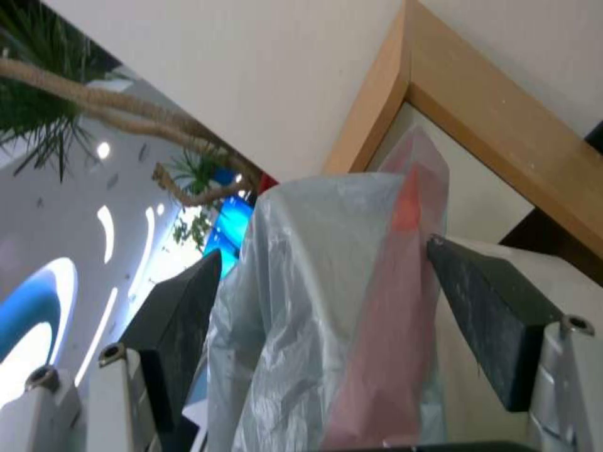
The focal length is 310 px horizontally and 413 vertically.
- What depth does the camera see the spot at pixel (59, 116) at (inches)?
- 50.6 inches.
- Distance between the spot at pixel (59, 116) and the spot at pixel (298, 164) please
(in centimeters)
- 118.3 centimeters.
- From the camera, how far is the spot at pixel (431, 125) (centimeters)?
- 26.7 centimeters.
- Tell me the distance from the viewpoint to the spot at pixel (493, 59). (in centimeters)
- 52.0 centimeters.
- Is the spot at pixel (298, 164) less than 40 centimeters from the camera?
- No.
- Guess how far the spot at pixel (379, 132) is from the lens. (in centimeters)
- 26.8 centimeters.
